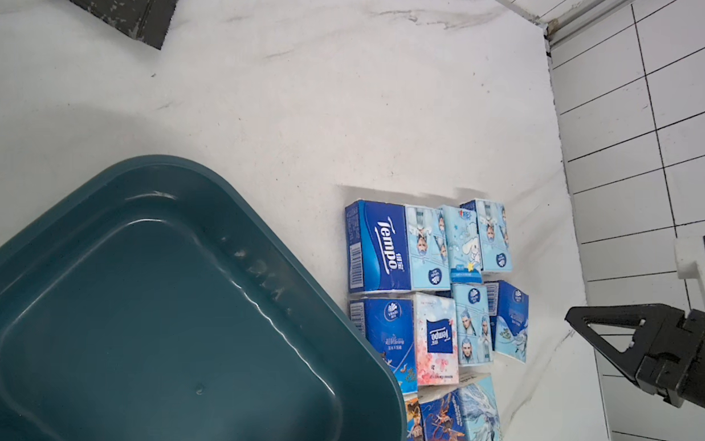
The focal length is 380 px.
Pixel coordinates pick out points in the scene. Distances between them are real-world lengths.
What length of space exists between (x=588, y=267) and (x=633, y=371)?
0.35m

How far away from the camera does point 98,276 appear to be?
21.2 centimetres

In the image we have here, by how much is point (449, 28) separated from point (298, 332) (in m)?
0.41

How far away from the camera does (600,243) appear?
0.65 meters

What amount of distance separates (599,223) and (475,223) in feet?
1.12

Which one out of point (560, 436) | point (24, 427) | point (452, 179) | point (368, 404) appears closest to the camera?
point (24, 427)

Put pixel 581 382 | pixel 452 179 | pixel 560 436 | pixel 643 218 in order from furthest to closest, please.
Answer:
1. pixel 643 218
2. pixel 581 382
3. pixel 560 436
4. pixel 452 179

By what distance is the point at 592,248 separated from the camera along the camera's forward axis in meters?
0.65

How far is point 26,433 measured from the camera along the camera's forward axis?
171 mm

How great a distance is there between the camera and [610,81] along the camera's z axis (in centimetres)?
65.9

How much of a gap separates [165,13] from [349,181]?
188mm

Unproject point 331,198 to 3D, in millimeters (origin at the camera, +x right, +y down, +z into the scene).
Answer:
(-19, -16, 343)

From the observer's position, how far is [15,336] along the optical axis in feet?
0.59

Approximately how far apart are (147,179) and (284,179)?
0.13m

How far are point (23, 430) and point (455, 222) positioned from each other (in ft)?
1.21

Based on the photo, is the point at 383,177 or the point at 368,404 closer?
the point at 368,404

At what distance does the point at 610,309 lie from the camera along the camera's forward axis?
1.217 ft

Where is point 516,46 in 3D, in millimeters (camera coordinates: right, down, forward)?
(235, -236, 628)

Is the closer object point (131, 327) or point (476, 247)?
point (131, 327)

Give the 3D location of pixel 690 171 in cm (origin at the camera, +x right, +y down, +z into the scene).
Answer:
(44.6, -5.7, 58.3)

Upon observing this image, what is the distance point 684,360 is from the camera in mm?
320

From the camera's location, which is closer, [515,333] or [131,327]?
[131,327]

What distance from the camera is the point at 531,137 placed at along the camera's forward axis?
0.60 metres
